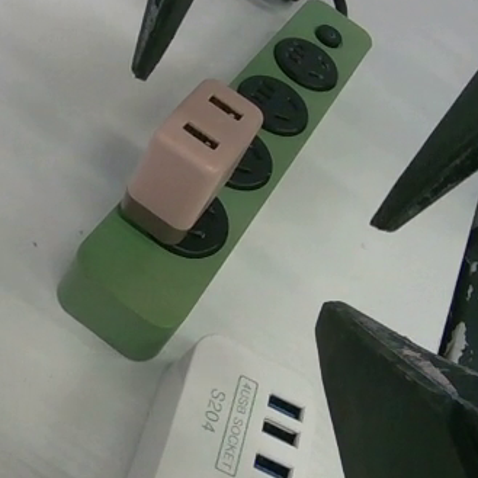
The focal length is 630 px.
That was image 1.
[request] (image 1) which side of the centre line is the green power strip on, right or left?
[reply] left
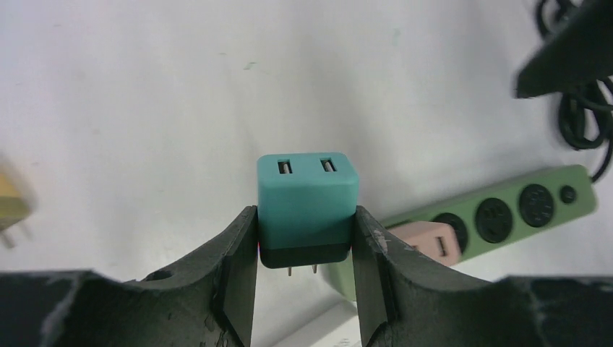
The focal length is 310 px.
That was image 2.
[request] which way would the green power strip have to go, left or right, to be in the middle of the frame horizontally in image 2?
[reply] left
